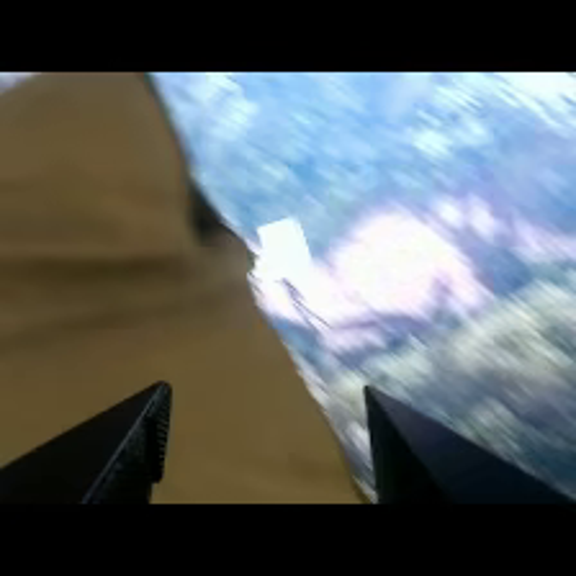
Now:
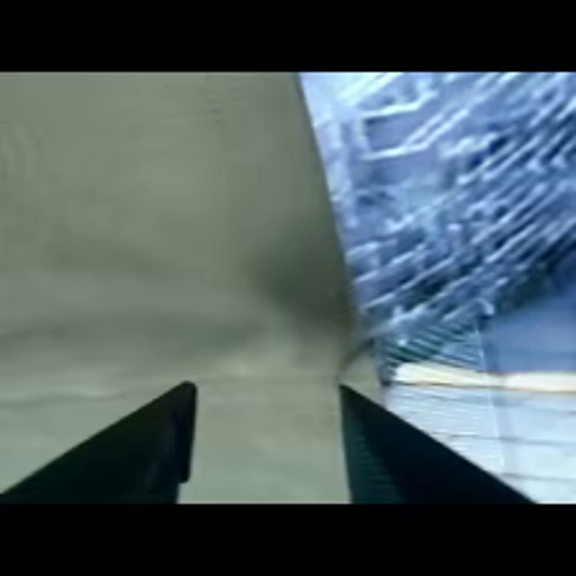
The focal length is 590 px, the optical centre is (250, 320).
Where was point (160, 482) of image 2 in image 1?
on the gripper
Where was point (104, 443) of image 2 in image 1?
on the gripper
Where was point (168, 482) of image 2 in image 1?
on the gripper
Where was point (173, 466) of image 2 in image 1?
on the gripper
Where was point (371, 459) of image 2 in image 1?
on the gripper
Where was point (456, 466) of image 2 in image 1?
on the gripper
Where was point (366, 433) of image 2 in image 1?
on the gripper
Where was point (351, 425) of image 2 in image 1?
on the gripper
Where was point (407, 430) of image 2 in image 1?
on the gripper
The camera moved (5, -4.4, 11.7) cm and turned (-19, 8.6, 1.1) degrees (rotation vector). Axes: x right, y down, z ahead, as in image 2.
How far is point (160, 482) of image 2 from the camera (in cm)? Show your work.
In image 1: it moves with the camera, so can't triangulate
Depth ≈ 12.5 cm
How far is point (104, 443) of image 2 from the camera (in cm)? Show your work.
In image 1: it moves with the camera, so can't triangulate
Depth ≈ 11.6 cm
